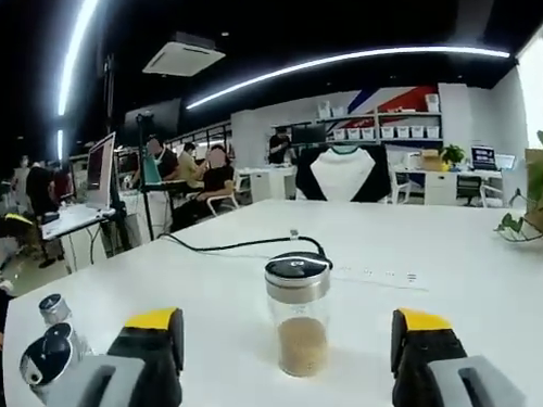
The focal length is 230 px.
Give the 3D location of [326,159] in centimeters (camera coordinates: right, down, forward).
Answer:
(27.2, -22.4, 110.8)

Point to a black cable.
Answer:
(235,245)

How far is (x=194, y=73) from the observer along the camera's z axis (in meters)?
3.13

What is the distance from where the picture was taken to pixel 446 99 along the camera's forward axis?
3265 mm

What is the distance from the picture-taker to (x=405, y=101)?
3.90 meters

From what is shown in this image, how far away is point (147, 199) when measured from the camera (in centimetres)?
176.5

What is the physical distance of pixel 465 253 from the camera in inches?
13.73

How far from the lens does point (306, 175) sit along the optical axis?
113.5cm

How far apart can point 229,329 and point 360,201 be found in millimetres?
863

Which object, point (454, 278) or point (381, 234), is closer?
point (454, 278)

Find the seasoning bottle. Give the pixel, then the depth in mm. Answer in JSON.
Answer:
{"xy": [299, 314], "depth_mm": 169}

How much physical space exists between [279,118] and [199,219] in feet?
13.66

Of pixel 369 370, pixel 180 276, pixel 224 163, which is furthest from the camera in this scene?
pixel 224 163

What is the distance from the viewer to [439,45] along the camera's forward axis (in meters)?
1.99

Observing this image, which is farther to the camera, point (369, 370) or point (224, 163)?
point (224, 163)

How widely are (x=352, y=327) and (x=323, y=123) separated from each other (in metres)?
5.29

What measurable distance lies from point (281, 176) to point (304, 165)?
8.287 ft

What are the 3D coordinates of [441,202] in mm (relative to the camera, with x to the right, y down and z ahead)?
(1857, -26, 2011)

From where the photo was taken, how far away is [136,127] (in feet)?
5.49
